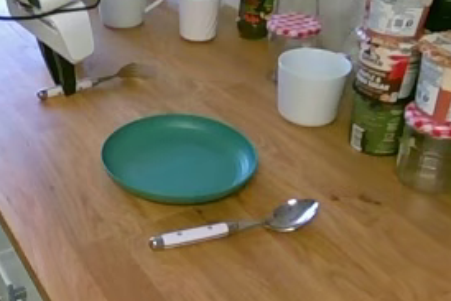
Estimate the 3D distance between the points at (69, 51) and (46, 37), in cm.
6.9
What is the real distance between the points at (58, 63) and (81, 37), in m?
0.10
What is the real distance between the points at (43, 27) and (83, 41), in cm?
7.4
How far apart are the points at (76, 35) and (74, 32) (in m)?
0.005
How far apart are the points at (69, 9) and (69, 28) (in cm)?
2.5
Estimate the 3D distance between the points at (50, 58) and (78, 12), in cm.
14.8
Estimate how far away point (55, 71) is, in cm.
97.1
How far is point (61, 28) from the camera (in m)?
0.82
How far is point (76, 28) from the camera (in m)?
0.83
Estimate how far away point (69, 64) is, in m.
0.93
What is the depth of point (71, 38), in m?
0.83
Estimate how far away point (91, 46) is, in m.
0.85
